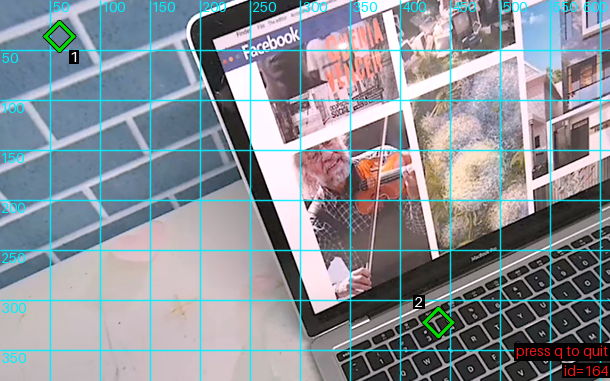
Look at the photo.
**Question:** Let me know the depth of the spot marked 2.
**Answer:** 364 mm.

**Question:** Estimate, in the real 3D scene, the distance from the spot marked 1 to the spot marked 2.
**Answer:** 347 mm.

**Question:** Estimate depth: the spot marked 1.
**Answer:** 448 mm.

